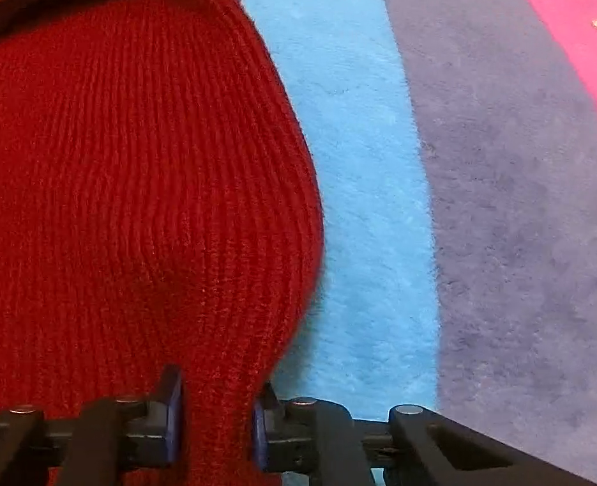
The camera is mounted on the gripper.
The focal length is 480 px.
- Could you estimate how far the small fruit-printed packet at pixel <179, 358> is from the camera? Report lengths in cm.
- not found
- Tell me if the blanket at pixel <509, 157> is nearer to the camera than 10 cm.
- no
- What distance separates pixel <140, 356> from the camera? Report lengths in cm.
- 14.6 cm
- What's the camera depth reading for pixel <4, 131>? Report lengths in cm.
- 23.8 cm
